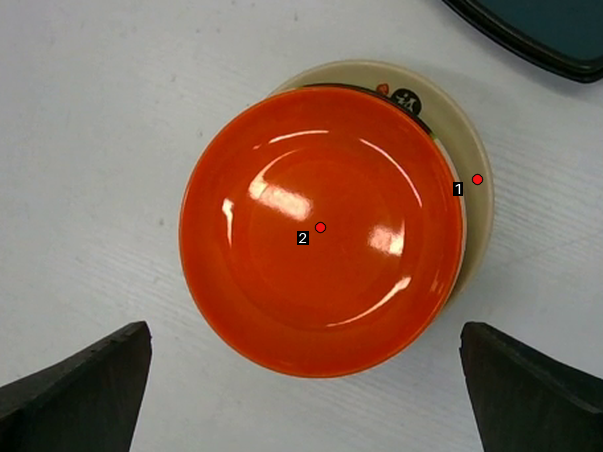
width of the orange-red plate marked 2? 14.7 centimetres
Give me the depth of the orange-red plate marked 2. 26.5 centimetres
